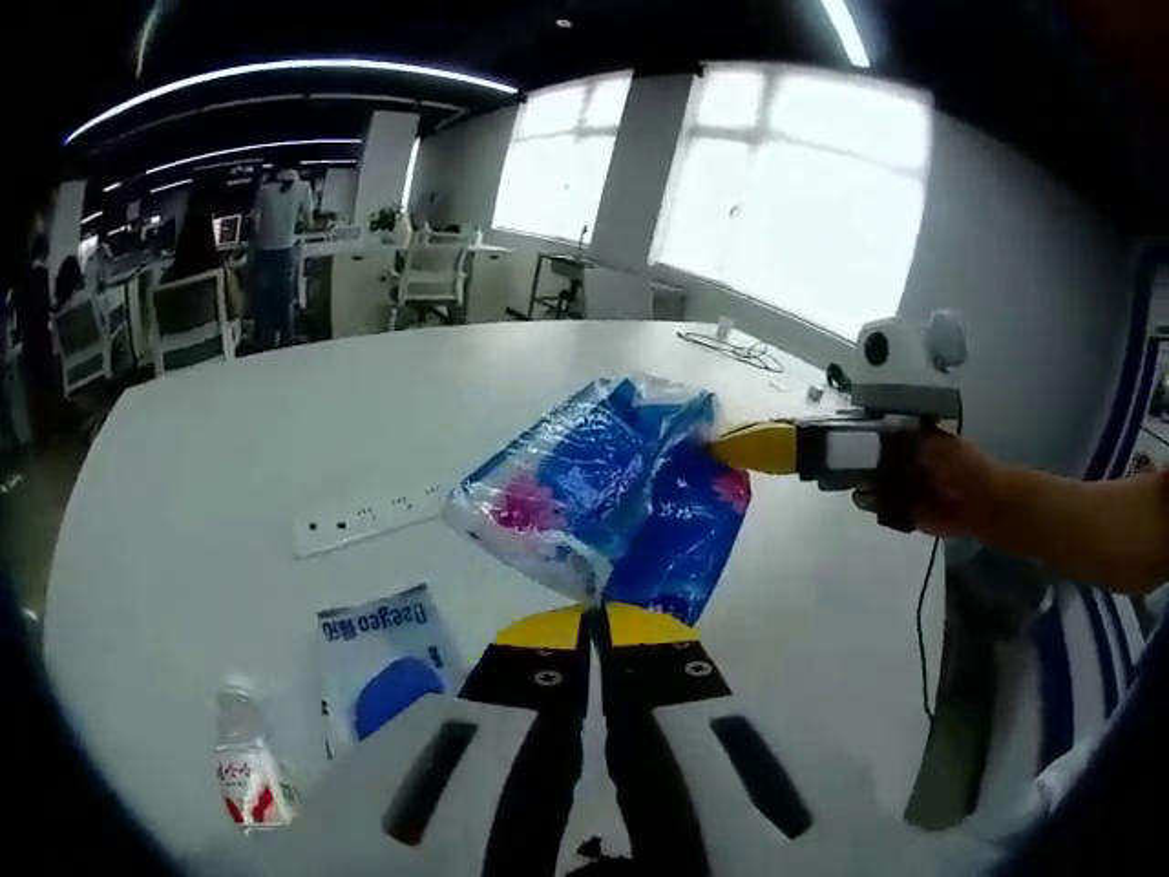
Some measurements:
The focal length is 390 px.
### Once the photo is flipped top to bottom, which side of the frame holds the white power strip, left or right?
left

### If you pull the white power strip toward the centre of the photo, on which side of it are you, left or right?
right

